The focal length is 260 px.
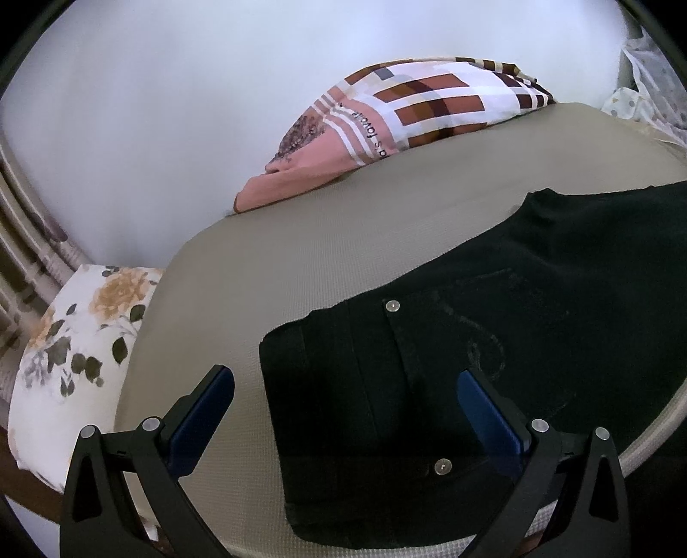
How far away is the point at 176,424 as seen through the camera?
0.066 metres

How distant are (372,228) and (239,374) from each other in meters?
0.231

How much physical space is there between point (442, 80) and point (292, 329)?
497 millimetres

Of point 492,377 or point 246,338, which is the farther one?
point 246,338

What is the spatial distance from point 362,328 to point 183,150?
0.668 meters

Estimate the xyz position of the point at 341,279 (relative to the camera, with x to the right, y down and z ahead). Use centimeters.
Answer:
(-0.4, -0.9, 28.5)

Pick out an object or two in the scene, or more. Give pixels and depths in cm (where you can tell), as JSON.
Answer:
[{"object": "beige mattress", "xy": [301, 240], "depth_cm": 36.5}, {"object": "floral pillow", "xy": [82, 342]}, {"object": "white wall", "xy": [150, 107]}]

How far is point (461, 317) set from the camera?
0.169 meters

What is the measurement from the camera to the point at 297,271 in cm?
32.3

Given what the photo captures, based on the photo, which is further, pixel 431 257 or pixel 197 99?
pixel 197 99

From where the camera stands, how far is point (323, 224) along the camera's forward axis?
1.210 ft

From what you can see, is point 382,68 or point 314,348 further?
point 382,68

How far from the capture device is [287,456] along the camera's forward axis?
14.2 centimetres

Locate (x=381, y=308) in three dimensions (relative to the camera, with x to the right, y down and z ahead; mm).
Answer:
(27, 15, 193)

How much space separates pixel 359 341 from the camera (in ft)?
0.594

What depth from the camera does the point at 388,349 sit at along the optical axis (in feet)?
0.564

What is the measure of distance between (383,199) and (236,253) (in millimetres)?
258

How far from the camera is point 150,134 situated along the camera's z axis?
0.457 meters
